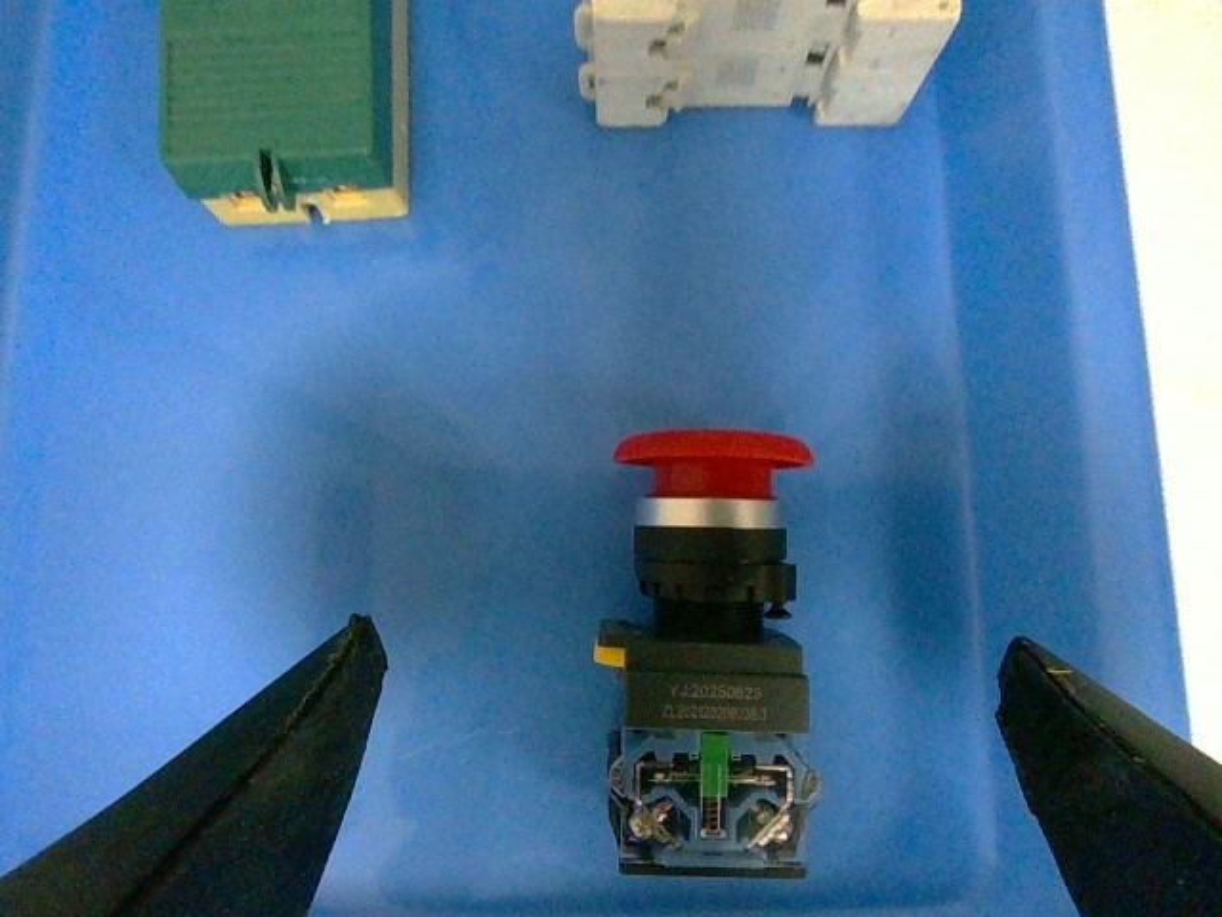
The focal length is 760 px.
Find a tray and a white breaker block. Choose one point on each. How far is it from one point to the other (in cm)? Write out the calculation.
Tray: at (476, 476), depth: about 17.0 cm
White breaker block: at (764, 58), depth: about 16.2 cm
Offset in the image plane: about 11.0 cm
Depth offset = 17.0 - 16.2 = 0.8 cm
Total distance = sqrt(offset in the image plane^2 + depth offset^2) = sqrt(11.0^2 + 0.8^2) = 11.0 cm
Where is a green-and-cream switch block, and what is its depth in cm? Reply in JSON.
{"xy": [285, 107], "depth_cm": 15.2}
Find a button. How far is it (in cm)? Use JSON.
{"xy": [709, 671], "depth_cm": 12.8}
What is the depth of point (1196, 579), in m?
0.173
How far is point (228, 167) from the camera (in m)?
0.151
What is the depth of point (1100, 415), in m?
0.143
